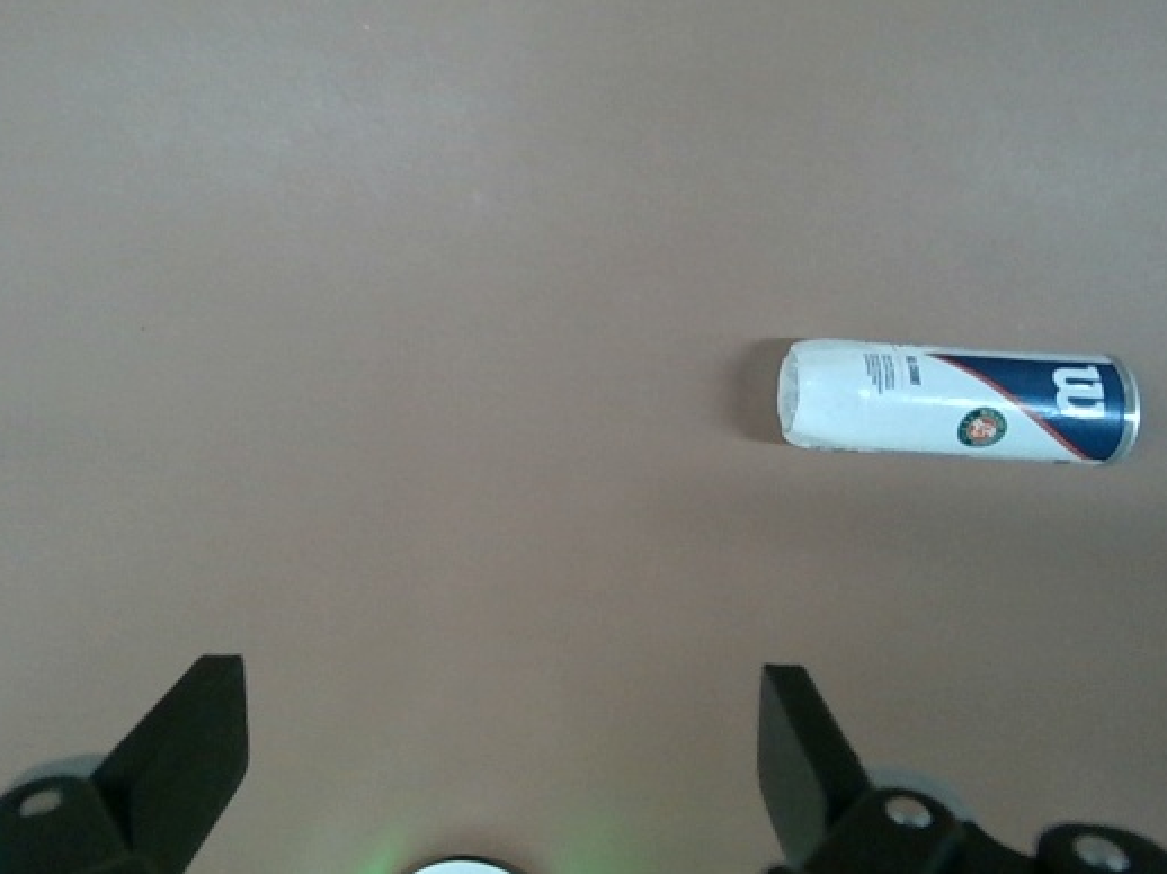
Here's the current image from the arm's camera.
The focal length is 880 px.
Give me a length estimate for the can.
22.3 cm

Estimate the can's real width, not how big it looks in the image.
6.7 cm

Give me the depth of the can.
55.6 cm

